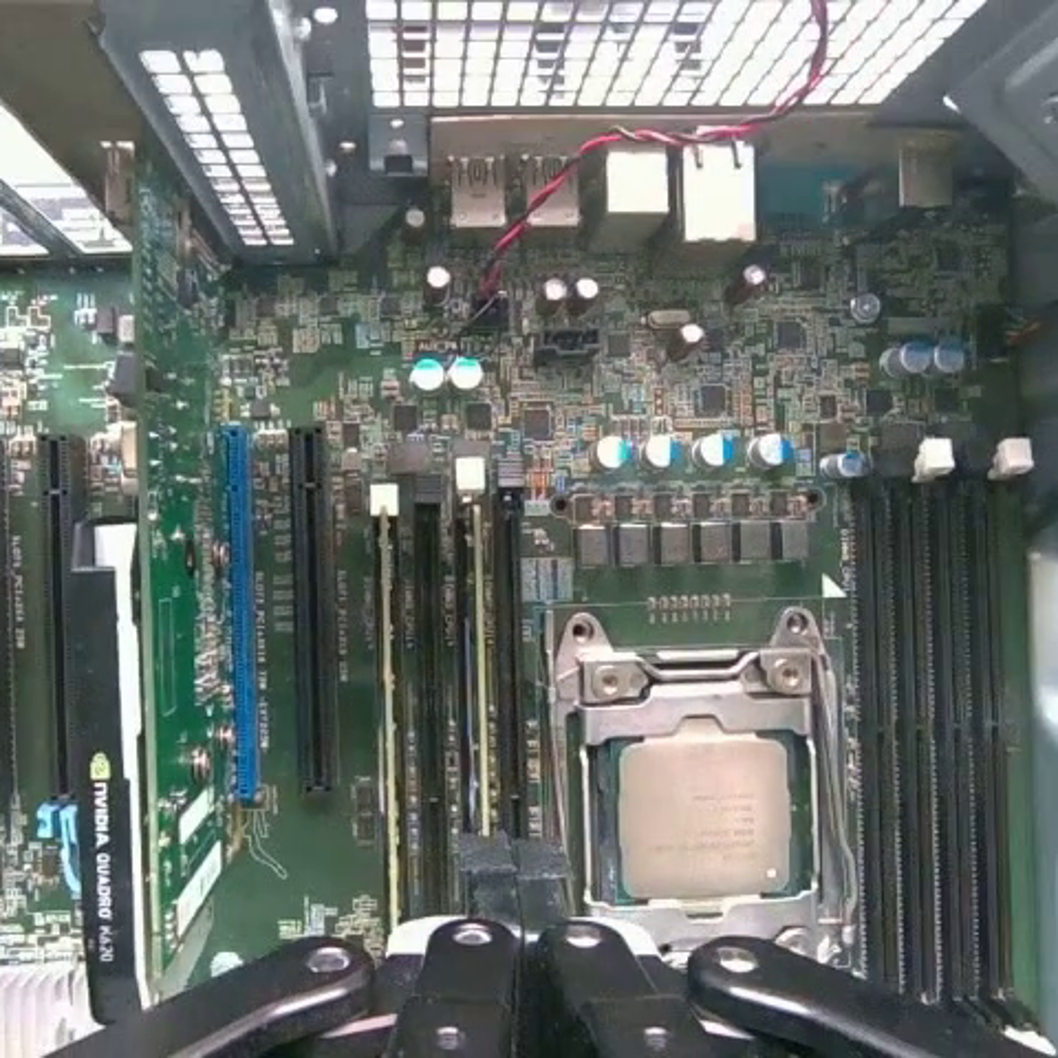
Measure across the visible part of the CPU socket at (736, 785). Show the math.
Physical size ~ 7.3 cm
Edges: (558, 791), (842, 782)
Apparent size = sqrt((842 - 558)**2 + (791 - 782)**2) = 284 px
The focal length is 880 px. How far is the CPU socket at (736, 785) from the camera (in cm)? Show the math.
Depth = focal length * physical size / apparent size = 880 * 7.3 / 284 = 22.6 cm
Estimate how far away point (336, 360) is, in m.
0.222
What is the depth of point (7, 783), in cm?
21.7
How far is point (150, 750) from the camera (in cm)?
14.9
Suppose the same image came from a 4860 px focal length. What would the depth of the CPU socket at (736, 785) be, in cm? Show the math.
Depth = focal length * physical size / apparent size = 4860 * 7.3 / 284 = 124.9 cm
